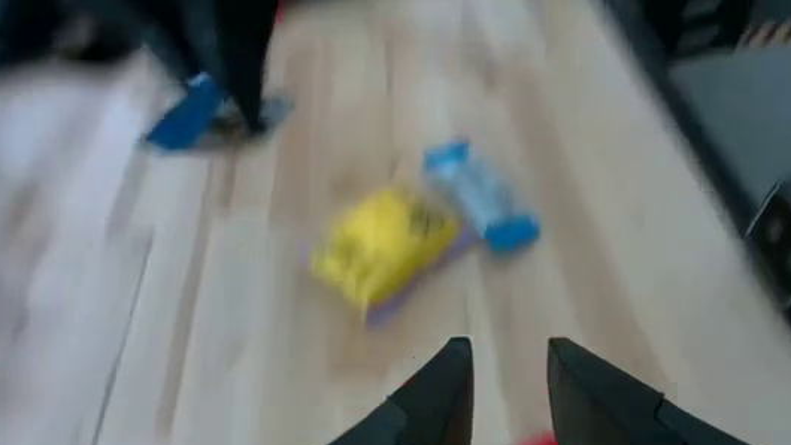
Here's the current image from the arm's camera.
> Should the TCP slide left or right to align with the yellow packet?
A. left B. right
A.
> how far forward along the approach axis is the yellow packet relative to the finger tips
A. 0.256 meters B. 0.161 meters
B.
